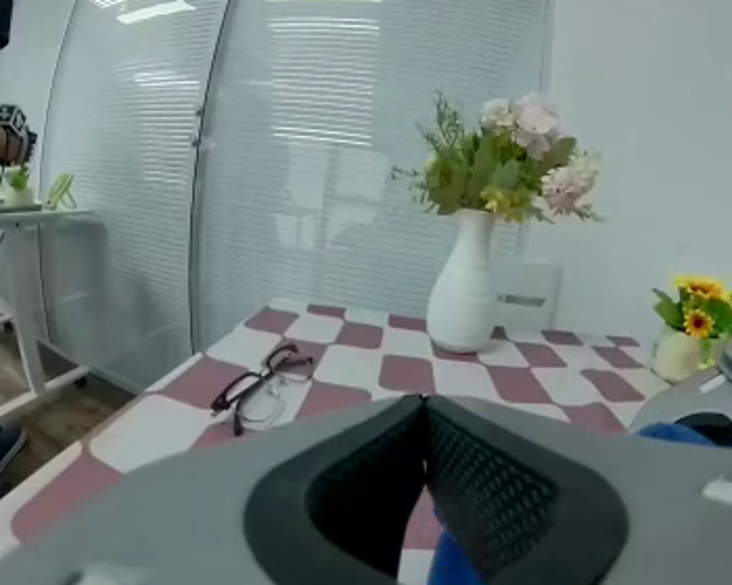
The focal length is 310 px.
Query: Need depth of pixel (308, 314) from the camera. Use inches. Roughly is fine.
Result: 21 inches from the camera.
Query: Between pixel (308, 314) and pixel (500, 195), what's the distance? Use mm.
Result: Straight line: 347 millimeters.
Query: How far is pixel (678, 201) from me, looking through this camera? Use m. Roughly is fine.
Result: I'd estimate 0.45 meters.
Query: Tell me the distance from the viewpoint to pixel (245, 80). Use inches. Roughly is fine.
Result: The depth is 34 inches.
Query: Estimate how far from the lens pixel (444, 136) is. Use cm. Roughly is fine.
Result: 37 centimeters or so.
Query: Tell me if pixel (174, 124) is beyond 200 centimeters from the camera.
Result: No.
